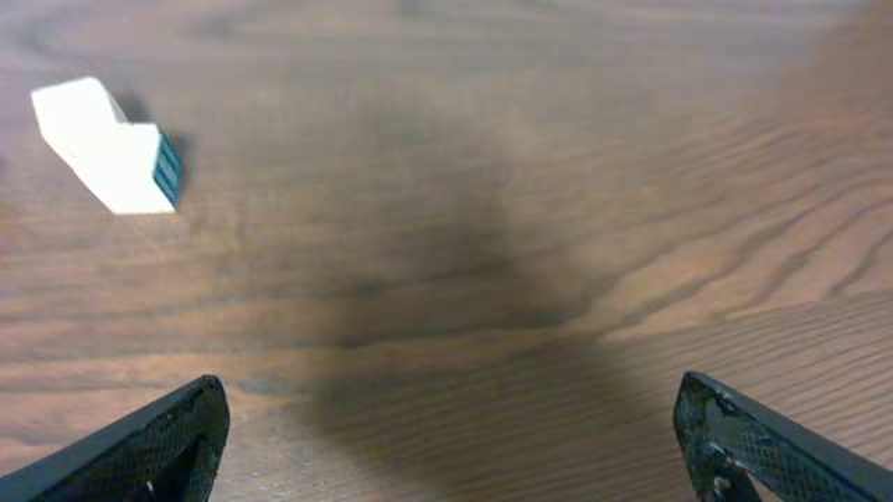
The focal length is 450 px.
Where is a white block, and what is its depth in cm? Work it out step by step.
Position in the image: (119, 154)
Opposite edges: (52, 87), (173, 208)
Size in the image = sqrt((173 - 52)**2 + (208 - 87)**2) = 171 px
True size ~ 8.5 cm
Distance = focal length * true size / size in the image = 450 * 8.5 / 171 = 22.4 cm
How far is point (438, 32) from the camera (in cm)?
32.0
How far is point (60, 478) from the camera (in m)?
0.06
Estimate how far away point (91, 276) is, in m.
0.21
